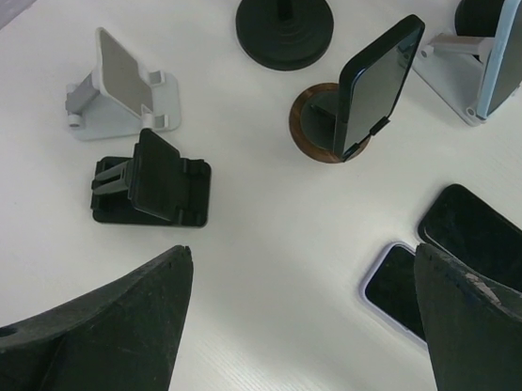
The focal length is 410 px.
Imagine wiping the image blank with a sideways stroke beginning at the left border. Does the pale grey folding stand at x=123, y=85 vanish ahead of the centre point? yes
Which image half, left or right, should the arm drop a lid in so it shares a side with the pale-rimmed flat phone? right
